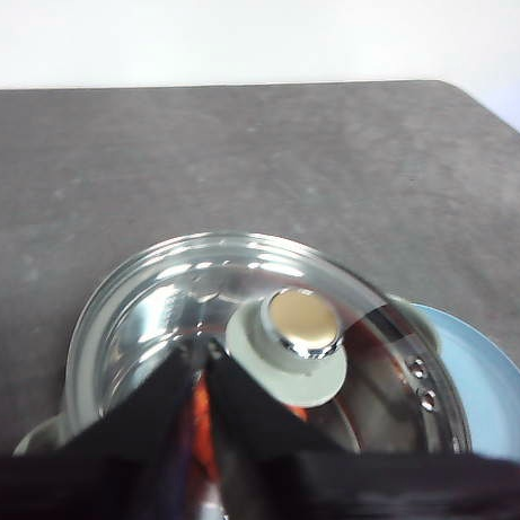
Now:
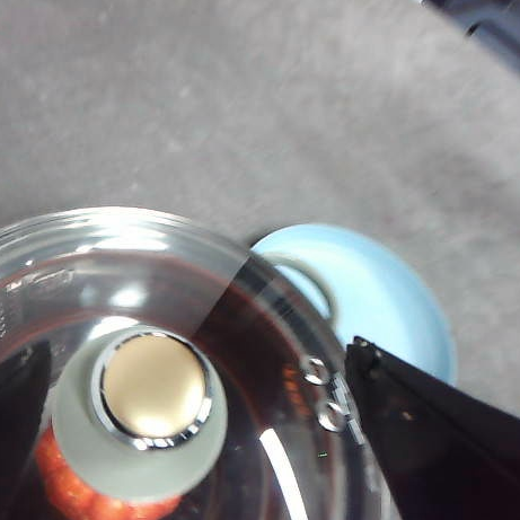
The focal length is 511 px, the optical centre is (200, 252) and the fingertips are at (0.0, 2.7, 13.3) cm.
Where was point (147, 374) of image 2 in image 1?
[297, 312]
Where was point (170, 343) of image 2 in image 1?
[314, 299]
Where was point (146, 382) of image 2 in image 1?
[296, 318]
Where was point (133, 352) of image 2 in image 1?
[289, 298]
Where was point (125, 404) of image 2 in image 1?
[282, 326]
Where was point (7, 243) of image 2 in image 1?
[191, 246]
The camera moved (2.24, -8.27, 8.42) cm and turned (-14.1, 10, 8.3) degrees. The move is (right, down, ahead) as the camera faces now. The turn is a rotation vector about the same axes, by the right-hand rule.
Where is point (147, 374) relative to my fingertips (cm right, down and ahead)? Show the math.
In image 1: (297, 312)
Lens distortion: small
Without the rotation = (297, 312) rotated by (14.1, -10, -8.3) degrees = (205, 178)
Parallax in y = 178 - 374 = -196 px
Pixels from centre = 178 - 252 = -74 px
Depth = (focal length × move down - pixels from centre × move ahead) / parallax = (511 × (-8.27) - (-74) × 8.42) / (-196) = (-4225.97 - (-623.08)) / (-196) = -3602.89 / (-196) = 18.4 cm
Right of the camera = (x - centre x) × depth / focal length = (147 - 200) × 18.4 / 511 = -1.9 cm
Down from the camera = (y - centre y) × depth / focal length = (374 - 252) × 18.4 / 511 = 4.4 cm
Offset = (right, down, depth) - fingertips = (-1.9, 4.4, 18.4) - (0.0, 2.7, 13.3) = (-1.9, 1.7, 5.1) cm
Between the fingers? no
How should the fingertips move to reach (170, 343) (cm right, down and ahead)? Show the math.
In image 1: (314, 299)
Lens distortion: small
Without the rotation = (314, 299) rotated by (14.1, -10, -8.3) degrees = (220, 163)
Parallax in y = 163 - 343 = -180 px
Pixels from centre = 163 - 252 = -89 px
Depth = (focal length × move down - pixels from centre × move ahead) / parallax = (511 × (-8.27) - (-89) × 8.42) / (-180) = (-4225.97 - (-749.38)) / (-180) = -3476.59 / (-180) = 19.3 cm
Right of the camera = (x - centre x) × depth / focal length = (170 - 200) × 19.3 / 511 = -1.1 cm
Down from the camera = (y - centre y) × depth / focal length = (343 - 252) × 19.3 / 511 = 3.4 cm
Offset = (right, down, depth) - fingertips = (-1.1, 3.4, 19.3) - (0.0, 2.7, 13.3) = (-1.1, 0.7, 6.0) cm
Between the fingers? no
